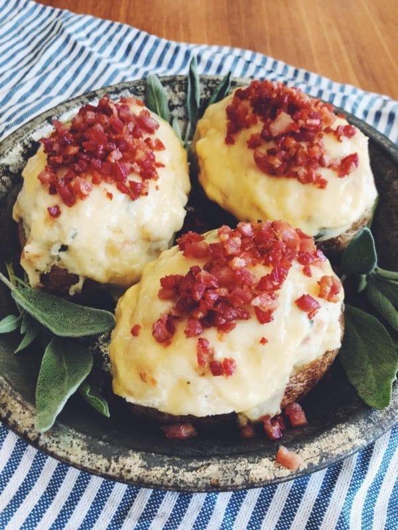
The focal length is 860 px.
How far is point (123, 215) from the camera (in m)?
0.423
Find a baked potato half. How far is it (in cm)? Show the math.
Position in the image: (227, 326)
Endpoints: (113, 382), (334, 275)
Size in the image = sqrt((334 - 113)^2 + (382 - 275)^2) = 246 px
True size: about 10.8 cm
Distance from the camera = focal length * true size / size in the image = 860 * 10.8 / 246 = 37.8 cm
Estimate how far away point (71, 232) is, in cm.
41.3
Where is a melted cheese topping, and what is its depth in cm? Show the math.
Position in the image: (241, 344)
Endpoints: (111, 360), (340, 332)
Size in the image = sqrt((340 - 111)^2 + (360 - 332)^2) = 231 px
True size: about 10.1 cm
Distance from the camera = focal length * true size / size in the image = 860 * 10.1 / 231 = 37.6 cm
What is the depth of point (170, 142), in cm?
46.0
